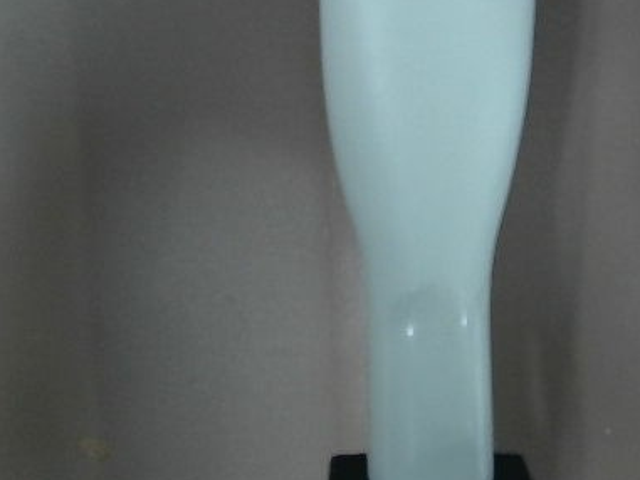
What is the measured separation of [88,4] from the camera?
0.202 m

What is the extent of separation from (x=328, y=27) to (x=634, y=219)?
0.115 meters

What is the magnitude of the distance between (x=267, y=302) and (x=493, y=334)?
6.5cm

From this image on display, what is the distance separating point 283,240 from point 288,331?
1.05 inches

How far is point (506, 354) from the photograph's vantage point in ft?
0.734

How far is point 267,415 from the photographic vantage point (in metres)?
0.231

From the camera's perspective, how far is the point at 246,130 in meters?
0.209

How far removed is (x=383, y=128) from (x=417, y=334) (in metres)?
0.038

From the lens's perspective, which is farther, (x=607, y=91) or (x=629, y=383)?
(x=629, y=383)

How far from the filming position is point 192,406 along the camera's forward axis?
0.758 ft

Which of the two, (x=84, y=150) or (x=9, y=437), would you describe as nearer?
(x=84, y=150)

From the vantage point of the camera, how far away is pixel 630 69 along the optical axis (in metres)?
0.201

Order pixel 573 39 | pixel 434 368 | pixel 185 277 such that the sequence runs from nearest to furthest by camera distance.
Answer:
1. pixel 434 368
2. pixel 573 39
3. pixel 185 277

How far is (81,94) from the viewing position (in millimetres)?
208

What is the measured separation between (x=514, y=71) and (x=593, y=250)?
9.4cm

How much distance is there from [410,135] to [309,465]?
0.433 feet

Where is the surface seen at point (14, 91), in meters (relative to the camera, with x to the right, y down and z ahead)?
(-0.079, -0.039, 0.209)

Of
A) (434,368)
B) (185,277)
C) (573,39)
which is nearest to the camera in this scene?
(434,368)

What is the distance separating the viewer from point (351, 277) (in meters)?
0.219

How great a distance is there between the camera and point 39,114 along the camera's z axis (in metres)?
0.210

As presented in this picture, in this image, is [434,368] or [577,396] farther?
[577,396]

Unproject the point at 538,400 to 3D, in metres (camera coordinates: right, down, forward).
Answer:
(0.064, 0.047, 0.227)

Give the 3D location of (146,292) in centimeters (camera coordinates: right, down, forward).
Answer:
(-4.8, 1.5, 22.2)
